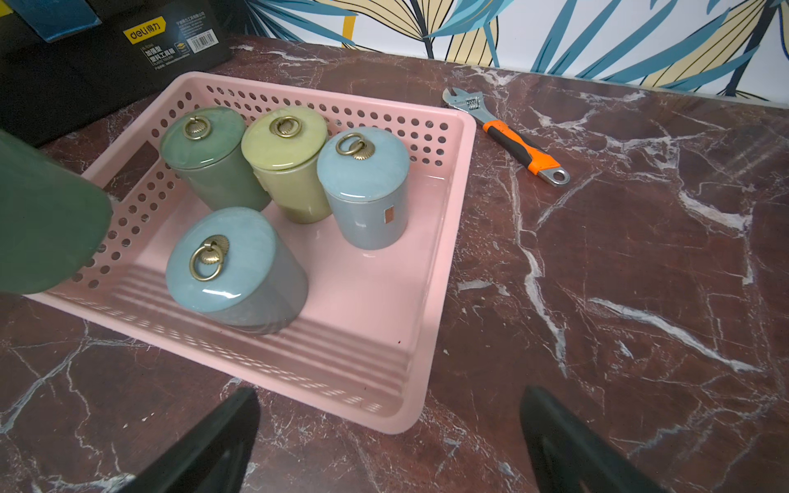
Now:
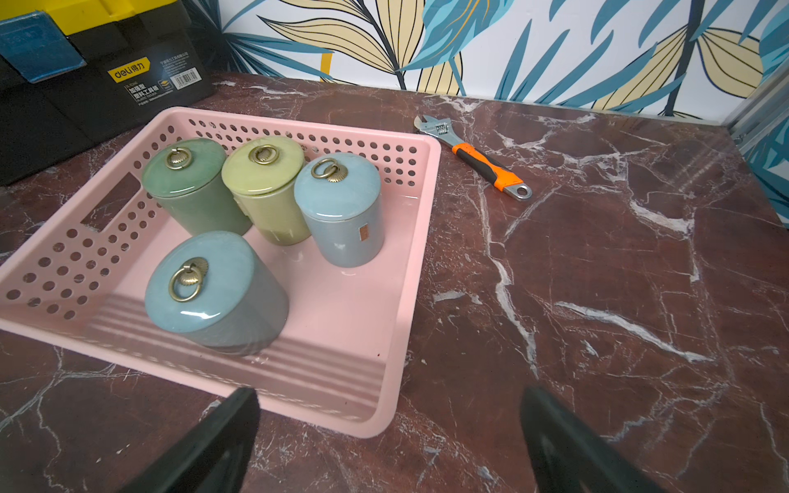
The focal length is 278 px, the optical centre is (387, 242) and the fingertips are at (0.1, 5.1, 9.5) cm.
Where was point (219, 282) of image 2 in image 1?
[240, 262]
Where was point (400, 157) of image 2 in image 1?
[429, 133]
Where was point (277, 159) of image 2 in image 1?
[299, 132]
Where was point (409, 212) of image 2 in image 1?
[434, 193]
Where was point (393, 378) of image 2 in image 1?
[421, 372]
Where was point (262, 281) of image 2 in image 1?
[283, 262]
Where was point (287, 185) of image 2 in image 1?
[309, 160]
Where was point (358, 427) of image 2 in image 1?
[381, 422]
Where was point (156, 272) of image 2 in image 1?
[177, 248]
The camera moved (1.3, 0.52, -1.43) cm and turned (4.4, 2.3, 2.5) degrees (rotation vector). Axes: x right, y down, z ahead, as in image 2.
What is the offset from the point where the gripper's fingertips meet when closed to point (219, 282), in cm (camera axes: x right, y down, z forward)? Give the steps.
Match in image 1: (240, 262)
Lens distortion: small
Corrected for the turn = (240, 262) rotated by (-4.4, -2.3, -2.5) degrees = (225, 291)
Disparity in y = 291 - 282 = 9 px, too small to triangulate
Depth by eye ≈ 20.4 cm
Right of the camera ≈ -12.4 cm
Down from the camera ≈ 2.8 cm
From the fingertips = (right, down, depth) - fingertips = (-12.4, 2.8, 20.4) - (0.1, 5.1, 9.5) = (-12.5, -2.3, 10.9) cm
Is that point where the fingertips would close? no
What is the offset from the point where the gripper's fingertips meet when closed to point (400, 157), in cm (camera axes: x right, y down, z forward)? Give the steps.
Match in image 1: (429, 133)
Lens distortion: small
Corrected for the turn = (429, 133) rotated by (-4.4, -2.3, -2.5) degrees = (413, 156)
Disparity in x = 413 - 400 = 13 px
Pixels from centre = 413 - 387 = 26 px
Depth = (focal length × move right - pixels from centre × move ahead) / disparity = (278 × 1.3 - 26 × (-1.43)) / 13 = (361.4 - (-37.18)) / 13 = 398.58 / 13 = 30.7 cm
Right of the camera ≈ 1.5 cm
Down from the camera ≈ -8.8 cm
From the fingertips = (right, down, depth) - fingertips = (1.5, -8.8, 30.7) - (0.1, 5.1, 9.5) = (1.4, -13.9, 21.2) cm
Is that point where the fingertips would close? no
